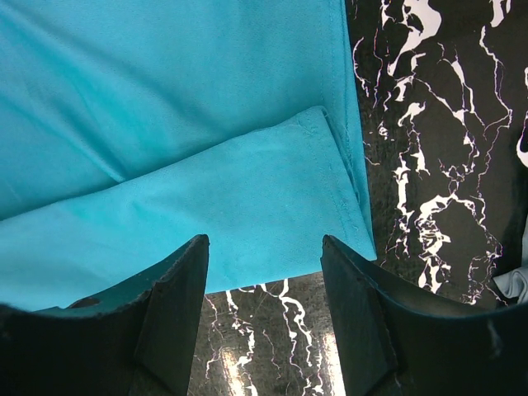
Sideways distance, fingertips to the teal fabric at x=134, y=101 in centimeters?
left by 9.7 centimeters
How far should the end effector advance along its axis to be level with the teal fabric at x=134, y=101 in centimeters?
13.2 centimeters
